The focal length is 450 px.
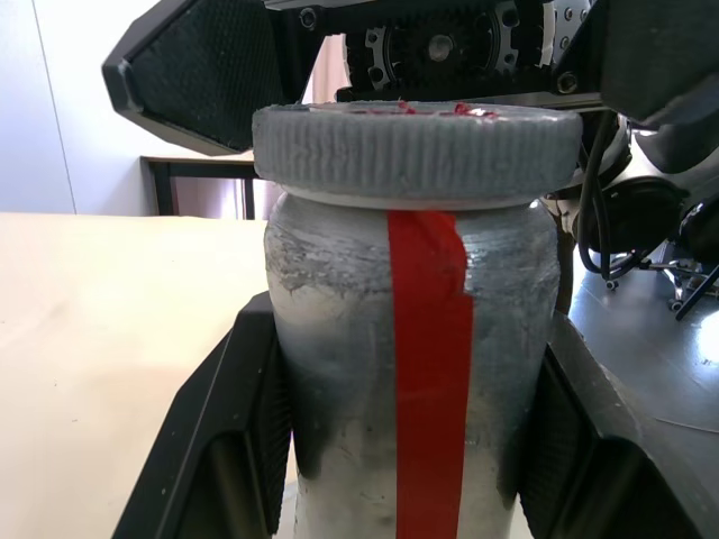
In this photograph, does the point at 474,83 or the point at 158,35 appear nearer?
the point at 158,35

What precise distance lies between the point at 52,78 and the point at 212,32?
1.036 meters

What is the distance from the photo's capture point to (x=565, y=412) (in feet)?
0.202

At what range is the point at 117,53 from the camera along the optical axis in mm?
63

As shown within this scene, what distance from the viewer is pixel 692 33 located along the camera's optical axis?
0.072 metres

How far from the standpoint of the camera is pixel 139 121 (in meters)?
0.068

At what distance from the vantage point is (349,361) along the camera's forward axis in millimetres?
62

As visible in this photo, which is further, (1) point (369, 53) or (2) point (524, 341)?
(1) point (369, 53)

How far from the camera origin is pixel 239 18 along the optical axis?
0.078m

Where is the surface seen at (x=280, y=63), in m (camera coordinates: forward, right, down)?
(0.096, -0.017, -0.046)

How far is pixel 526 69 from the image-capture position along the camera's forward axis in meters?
0.106

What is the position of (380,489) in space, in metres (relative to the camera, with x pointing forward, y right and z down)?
(0.069, 0.003, 0.034)

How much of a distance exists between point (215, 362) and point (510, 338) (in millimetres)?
45

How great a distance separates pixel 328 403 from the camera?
0.220 feet

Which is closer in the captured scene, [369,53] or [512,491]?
[512,491]

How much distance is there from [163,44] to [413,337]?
0.187 ft

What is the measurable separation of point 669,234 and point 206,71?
0.323 m

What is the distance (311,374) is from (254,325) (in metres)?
0.015

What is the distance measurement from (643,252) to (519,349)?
0.996 feet

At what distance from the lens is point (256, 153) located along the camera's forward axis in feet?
0.212

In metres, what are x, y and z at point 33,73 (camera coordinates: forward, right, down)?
(0.826, -0.619, -0.375)
